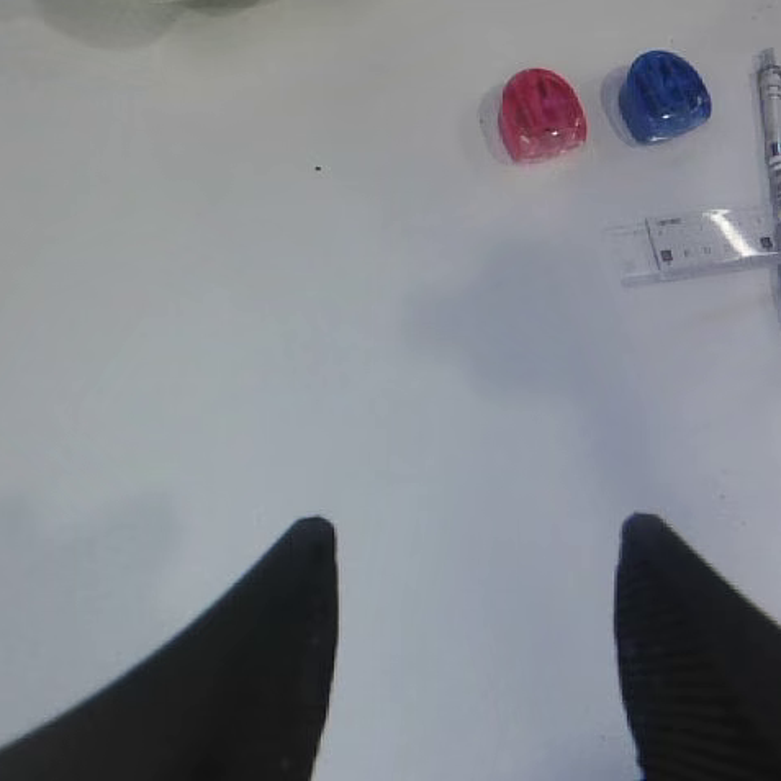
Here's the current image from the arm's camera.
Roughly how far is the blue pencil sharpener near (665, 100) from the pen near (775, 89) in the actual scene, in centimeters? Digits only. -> 6.0
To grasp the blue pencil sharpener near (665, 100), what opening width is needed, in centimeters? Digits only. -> 3.9
